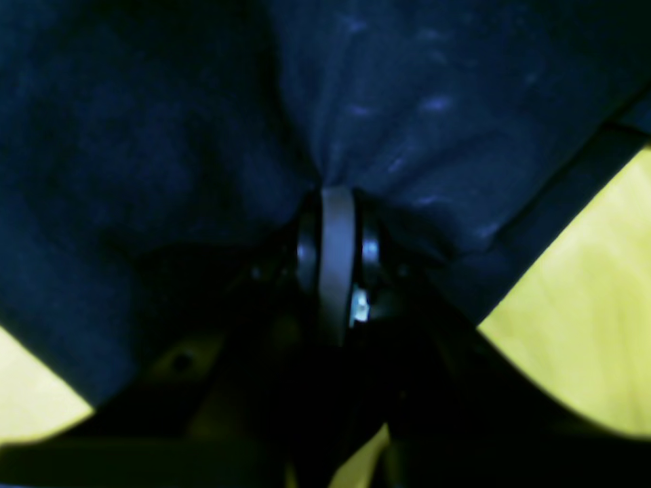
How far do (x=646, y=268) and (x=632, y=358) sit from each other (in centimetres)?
3.4

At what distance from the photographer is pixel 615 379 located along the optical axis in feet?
0.43

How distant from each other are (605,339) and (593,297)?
0.02 meters

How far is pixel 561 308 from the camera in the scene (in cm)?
12.7

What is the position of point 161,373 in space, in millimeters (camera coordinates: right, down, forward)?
(-28, 22, 62)

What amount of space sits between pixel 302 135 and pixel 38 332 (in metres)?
0.09

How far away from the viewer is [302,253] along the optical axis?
96 mm

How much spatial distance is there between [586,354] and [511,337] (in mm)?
32

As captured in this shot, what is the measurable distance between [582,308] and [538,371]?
1.09 inches

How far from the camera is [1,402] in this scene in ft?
0.31

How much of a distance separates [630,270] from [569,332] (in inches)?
1.34

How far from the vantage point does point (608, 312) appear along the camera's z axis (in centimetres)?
13.0

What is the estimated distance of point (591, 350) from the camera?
129 millimetres

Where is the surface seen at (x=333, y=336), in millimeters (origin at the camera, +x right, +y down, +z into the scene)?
(2, 25, 100)

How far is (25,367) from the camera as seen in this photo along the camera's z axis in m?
0.09

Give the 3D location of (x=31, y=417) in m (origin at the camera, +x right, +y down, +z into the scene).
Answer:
(-0.075, 0.045, 0.094)

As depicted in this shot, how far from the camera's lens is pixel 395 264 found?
0.303 ft

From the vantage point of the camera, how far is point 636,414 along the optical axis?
0.431 feet
